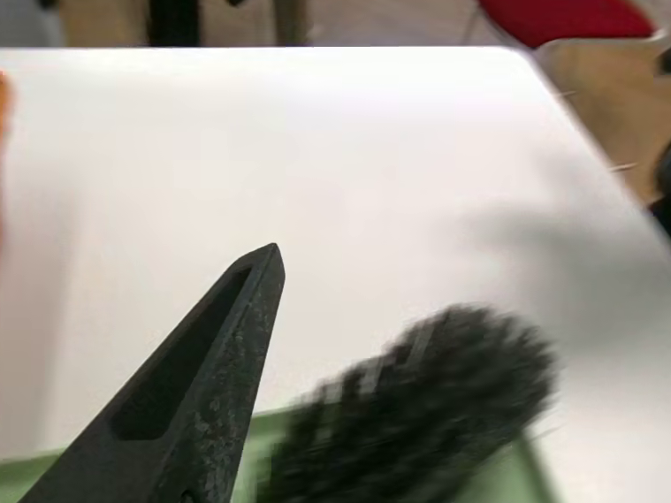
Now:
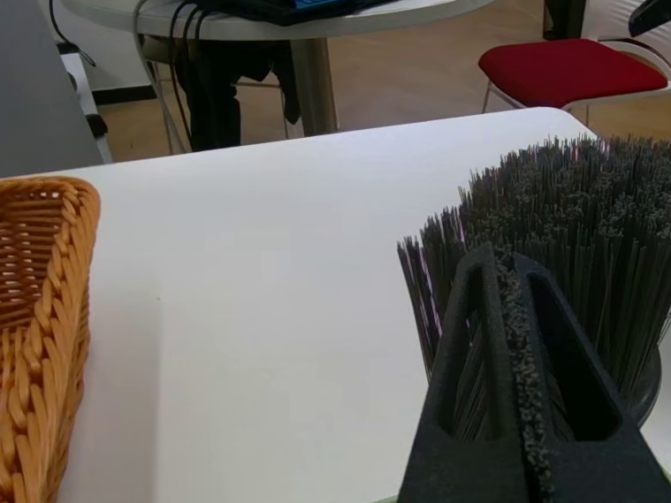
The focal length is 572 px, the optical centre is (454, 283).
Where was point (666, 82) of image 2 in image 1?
[652, 32]
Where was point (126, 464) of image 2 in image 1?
[28, 354]
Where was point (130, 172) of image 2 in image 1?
[64, 62]
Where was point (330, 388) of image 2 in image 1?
hidden
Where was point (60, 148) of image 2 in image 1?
[0, 17]
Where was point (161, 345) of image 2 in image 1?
[76, 244]
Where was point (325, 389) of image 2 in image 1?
hidden
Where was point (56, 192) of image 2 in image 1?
out of view
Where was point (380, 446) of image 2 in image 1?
[273, 363]
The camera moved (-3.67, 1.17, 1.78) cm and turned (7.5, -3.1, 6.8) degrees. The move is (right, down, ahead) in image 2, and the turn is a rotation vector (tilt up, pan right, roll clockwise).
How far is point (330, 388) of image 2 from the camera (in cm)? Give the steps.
Same point in image 1: hidden, so can't triangulate
Estimated depth ≈ 31.5 cm
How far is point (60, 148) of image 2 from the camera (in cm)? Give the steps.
Same point in image 1: (0, 17)
Lens distortion: too large to triangulate
Estimated depth ≈ 80.9 cm
